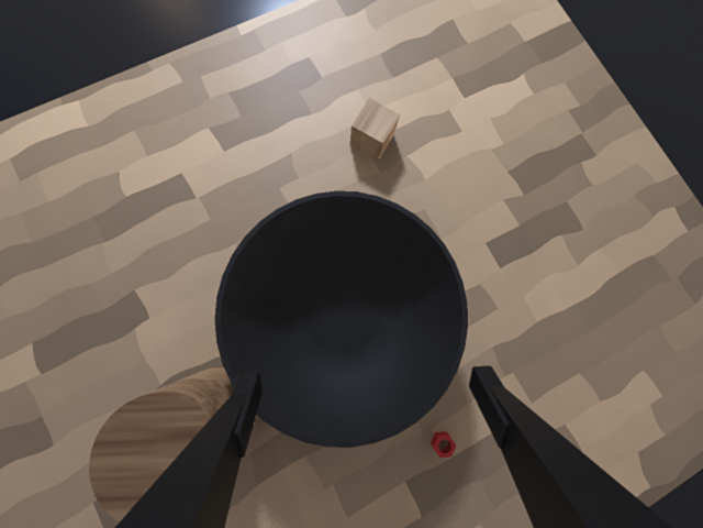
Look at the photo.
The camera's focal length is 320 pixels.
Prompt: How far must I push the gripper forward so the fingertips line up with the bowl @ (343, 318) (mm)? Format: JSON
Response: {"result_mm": 85}

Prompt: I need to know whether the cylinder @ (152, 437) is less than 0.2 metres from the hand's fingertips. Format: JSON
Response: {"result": true}

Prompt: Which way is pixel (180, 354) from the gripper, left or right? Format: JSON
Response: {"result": "left"}

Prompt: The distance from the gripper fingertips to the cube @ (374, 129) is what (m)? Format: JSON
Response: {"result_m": 0.163}

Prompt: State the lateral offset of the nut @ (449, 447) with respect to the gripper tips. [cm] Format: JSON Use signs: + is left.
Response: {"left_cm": -5.8}

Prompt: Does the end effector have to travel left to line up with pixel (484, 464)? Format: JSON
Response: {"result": false}

